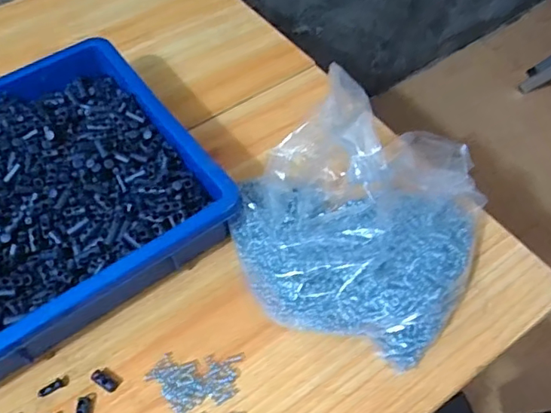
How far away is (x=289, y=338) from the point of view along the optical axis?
1.267 feet

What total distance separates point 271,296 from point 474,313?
153 mm

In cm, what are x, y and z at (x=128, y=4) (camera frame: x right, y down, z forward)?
(-17.8, -24.5, 65.2)

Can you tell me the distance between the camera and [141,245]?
1.272 feet

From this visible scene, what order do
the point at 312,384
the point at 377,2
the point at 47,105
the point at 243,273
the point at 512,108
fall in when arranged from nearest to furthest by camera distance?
the point at 312,384 < the point at 243,273 < the point at 47,105 < the point at 377,2 < the point at 512,108

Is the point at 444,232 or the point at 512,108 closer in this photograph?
the point at 444,232

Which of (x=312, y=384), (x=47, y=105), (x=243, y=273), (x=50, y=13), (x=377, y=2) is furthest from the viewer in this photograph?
(x=377, y=2)

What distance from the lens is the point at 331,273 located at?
374 mm

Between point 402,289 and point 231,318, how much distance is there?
129mm

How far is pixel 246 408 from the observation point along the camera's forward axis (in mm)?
361

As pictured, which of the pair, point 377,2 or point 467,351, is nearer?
point 467,351

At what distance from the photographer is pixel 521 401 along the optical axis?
861 mm

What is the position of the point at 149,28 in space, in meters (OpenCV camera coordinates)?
(-0.147, -0.208, 0.626)

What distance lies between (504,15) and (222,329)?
1.332 metres

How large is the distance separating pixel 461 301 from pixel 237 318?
16.6cm

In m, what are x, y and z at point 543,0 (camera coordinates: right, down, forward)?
(0.709, -0.546, 1.385)

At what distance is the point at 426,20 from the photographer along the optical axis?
1219mm

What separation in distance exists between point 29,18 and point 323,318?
0.527 meters

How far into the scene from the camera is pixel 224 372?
37.5cm

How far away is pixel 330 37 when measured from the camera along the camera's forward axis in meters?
1.024

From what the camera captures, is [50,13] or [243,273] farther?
[50,13]

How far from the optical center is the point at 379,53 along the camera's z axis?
3.867ft

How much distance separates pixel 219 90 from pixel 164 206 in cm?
19.4
